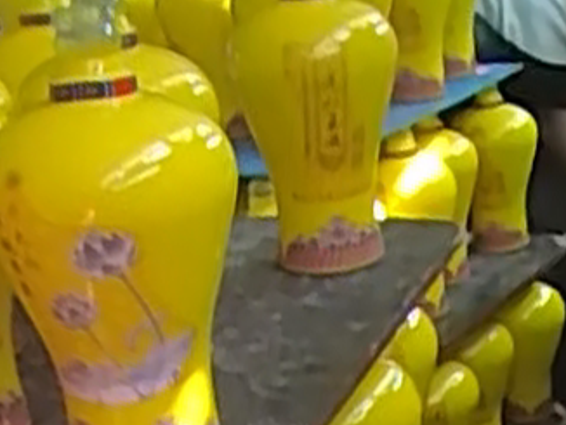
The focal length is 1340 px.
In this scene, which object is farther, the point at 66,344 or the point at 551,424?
the point at 551,424

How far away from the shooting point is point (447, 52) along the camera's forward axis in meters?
1.451

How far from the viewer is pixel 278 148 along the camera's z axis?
0.850 m

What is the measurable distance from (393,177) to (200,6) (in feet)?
0.872

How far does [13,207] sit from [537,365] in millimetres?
1155

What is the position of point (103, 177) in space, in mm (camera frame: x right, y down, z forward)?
(-71, -13, 536)

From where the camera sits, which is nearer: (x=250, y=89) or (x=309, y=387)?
(x=309, y=387)

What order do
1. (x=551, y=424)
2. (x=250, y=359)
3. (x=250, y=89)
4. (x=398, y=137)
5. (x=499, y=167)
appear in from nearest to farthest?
(x=250, y=359) < (x=250, y=89) < (x=398, y=137) < (x=499, y=167) < (x=551, y=424)

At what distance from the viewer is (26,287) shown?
544mm

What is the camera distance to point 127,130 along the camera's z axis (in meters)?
0.538

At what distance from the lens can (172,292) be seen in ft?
1.824

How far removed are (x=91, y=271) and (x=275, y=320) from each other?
280mm

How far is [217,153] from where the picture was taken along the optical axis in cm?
56.0

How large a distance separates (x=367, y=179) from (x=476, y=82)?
625mm

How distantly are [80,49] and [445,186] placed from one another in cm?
87.1

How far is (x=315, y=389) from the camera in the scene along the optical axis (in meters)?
0.694

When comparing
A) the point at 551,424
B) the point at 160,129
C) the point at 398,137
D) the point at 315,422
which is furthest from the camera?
the point at 551,424

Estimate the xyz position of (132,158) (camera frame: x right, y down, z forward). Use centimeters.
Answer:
(-5.9, -2.1, 53.7)

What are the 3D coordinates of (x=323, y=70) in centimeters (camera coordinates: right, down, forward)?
(2.5, -8.4, 80.3)

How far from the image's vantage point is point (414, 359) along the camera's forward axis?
985 mm

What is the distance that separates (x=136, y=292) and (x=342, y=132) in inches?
12.23

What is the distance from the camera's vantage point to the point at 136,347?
0.553 m

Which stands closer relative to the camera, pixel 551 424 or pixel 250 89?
pixel 250 89
